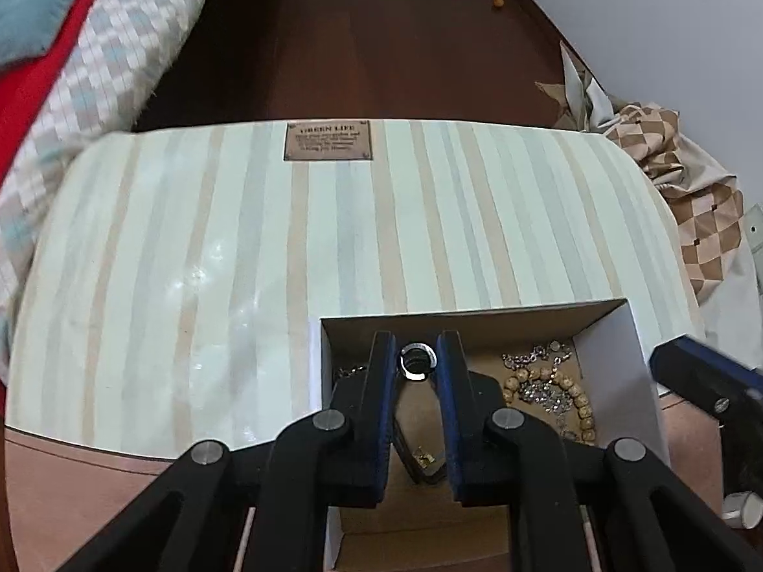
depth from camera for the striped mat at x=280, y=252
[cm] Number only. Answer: 27.3
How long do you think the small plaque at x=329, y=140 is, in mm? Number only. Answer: 76
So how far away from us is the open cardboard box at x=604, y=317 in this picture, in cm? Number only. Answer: 22.9
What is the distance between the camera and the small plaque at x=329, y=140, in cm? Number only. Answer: 33.1
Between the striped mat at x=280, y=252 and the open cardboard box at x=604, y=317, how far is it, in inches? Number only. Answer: 8.8
